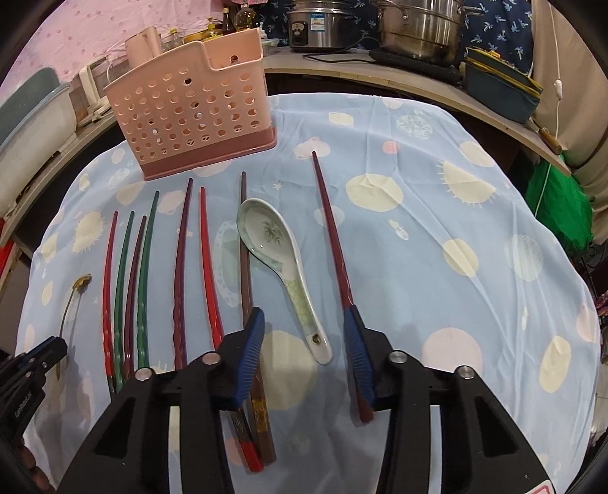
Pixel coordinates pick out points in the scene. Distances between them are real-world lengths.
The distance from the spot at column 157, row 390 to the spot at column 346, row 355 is 10 centimetres.
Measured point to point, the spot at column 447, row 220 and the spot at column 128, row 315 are 27 centimetres apart.
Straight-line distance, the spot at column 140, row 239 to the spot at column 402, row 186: 25 centimetres.
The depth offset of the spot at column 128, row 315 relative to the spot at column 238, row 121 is -7 centimetres.
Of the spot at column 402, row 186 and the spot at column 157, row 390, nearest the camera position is the spot at column 157, row 390.
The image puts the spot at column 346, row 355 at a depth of 12 centimetres.
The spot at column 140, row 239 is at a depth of 19 centimetres.
